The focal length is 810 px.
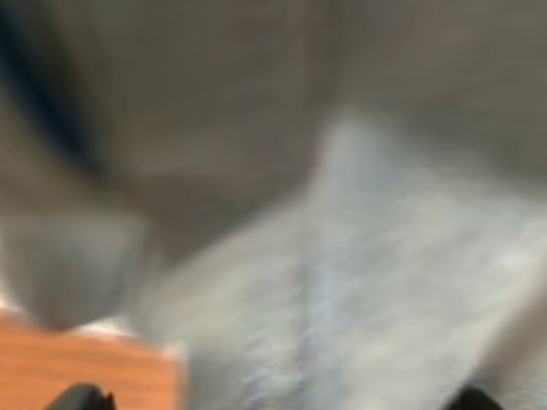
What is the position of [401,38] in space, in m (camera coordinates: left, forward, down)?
(-0.013, 0.078, -0.016)

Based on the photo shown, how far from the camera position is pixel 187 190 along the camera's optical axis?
95mm

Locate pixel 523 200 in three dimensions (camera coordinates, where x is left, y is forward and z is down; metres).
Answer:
(-0.027, 0.088, -0.001)

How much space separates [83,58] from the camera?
0.086 meters

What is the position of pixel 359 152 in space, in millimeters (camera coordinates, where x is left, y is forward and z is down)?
(-9, 87, -6)

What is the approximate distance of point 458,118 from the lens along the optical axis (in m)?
0.083

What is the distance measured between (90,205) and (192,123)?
0.065 ft

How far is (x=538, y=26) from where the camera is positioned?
7.5 cm

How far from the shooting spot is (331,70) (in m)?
0.081

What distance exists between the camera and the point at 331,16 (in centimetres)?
7.7

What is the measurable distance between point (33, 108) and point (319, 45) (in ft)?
0.114

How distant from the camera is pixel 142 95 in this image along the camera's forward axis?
0.288ft

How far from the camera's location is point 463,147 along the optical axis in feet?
0.278

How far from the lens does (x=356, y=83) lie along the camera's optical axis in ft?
0.268

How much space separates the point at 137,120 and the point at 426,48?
3.3cm
